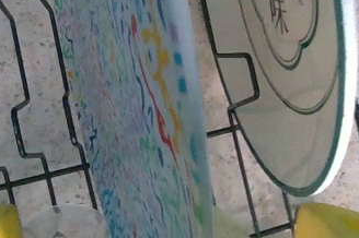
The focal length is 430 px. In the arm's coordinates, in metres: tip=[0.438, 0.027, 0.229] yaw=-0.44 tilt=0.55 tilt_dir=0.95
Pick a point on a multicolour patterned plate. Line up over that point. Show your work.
Multicolour patterned plate: at (128, 74)
Going straight down, the gripper lands at: (143, 190)
Gap right in the image ≈ -0.005 m
Gap up in the image ≈ 0.035 m
Image right, in the arm's axes = (cos(yaw), sin(yaw)) = (cos(-0.44), sin(-0.44)) = (0.905, -0.426)
Image up, in the arm's axes = (-sin(yaw), cos(yaw)) = (0.426, 0.905)
Move = gap right · image right + gap up · image up = -0.005 · (0.905, -0.426) + 0.035 · (0.426, 0.905) = (0.010, 0.034) m
Goal = tip + move = (0.438, 0.027) + (0.010, 0.034) = (0.448, 0.061) m
Distance to move = √(0.010² + 0.034²) = 0.035 m
Lined up before the move (within 0.02 m)? 0.035 ≥ 0.02, so no
